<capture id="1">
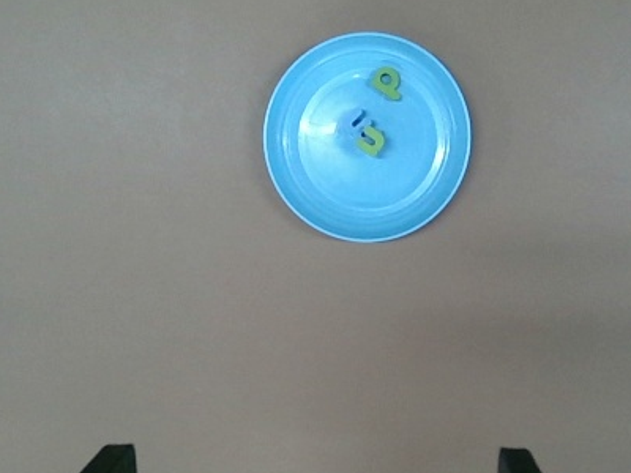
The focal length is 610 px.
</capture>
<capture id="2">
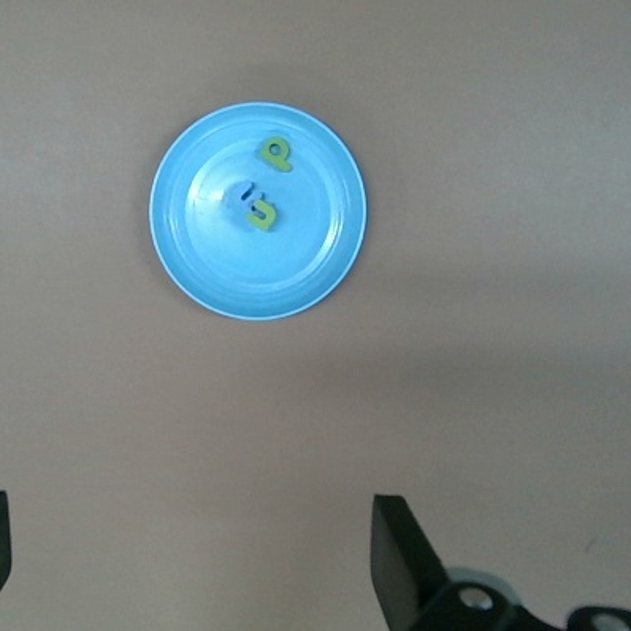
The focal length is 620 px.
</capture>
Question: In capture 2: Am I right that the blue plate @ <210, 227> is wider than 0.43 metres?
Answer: no

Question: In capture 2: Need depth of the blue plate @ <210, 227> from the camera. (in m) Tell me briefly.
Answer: From the lens, the blue plate @ <210, 227> is about 0.591 metres away.

